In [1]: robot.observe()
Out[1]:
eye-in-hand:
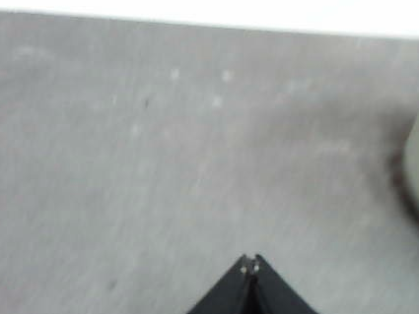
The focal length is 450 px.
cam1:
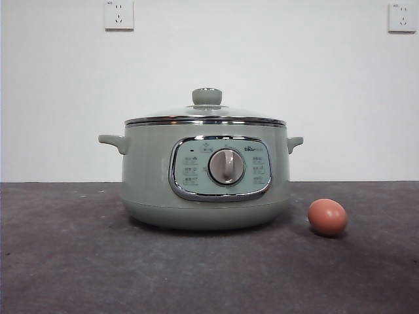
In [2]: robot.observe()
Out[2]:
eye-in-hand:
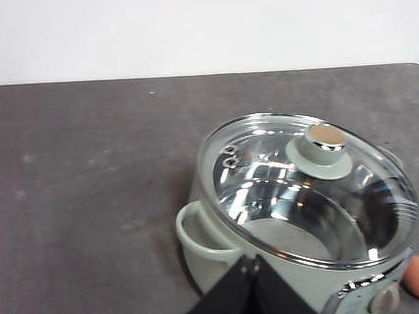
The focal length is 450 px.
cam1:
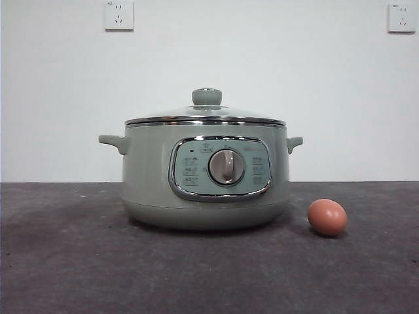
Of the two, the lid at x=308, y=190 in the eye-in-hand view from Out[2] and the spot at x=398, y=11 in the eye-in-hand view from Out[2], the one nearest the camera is the lid at x=308, y=190 in the eye-in-hand view from Out[2].
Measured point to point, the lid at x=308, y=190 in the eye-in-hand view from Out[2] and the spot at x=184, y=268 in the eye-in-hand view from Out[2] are 18cm apart.
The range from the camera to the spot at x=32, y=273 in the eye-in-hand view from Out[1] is 29cm.
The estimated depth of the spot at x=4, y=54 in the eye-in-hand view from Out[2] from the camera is 73cm.
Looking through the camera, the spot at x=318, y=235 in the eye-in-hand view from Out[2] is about 56cm away.
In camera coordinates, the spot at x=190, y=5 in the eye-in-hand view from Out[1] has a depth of 71cm.
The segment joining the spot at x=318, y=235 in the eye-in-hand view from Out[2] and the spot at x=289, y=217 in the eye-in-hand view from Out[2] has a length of 4cm.
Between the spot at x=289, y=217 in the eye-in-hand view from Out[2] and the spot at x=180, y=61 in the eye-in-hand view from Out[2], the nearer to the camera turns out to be the spot at x=289, y=217 in the eye-in-hand view from Out[2].
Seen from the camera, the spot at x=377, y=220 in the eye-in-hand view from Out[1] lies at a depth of 35cm.
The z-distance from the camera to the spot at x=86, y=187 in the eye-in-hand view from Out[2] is 60cm.
